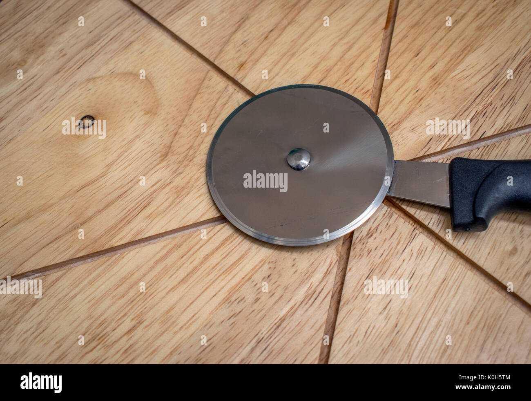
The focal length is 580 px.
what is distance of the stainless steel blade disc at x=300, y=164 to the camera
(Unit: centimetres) 30.9 centimetres from the camera.
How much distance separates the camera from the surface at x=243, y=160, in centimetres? Estimated at 31.8 centimetres.
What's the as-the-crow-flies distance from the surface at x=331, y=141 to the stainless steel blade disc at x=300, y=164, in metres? About 0.023 metres apart.
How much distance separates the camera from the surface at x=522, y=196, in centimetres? About 28.8 centimetres from the camera.
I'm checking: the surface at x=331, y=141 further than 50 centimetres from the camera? nope
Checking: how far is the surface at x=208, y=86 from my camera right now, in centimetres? The surface at x=208, y=86 sits about 35.2 centimetres away.
